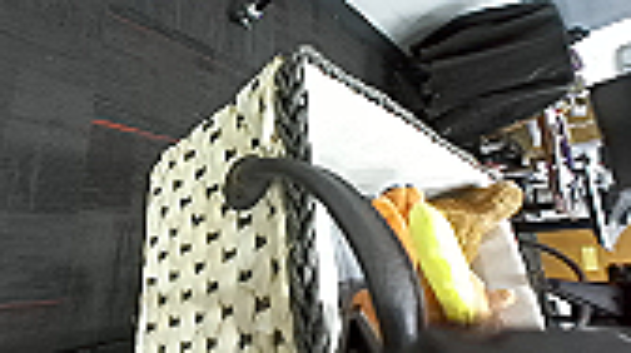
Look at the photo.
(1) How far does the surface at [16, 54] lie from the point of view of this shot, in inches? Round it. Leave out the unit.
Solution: 30
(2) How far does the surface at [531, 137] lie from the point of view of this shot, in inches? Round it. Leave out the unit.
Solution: 92
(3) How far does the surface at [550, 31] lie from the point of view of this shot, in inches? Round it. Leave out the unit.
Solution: 53
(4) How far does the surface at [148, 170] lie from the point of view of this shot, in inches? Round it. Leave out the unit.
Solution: 37
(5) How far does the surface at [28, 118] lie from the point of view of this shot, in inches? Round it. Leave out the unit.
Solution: 30
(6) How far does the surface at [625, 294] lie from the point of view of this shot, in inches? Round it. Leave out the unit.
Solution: 15
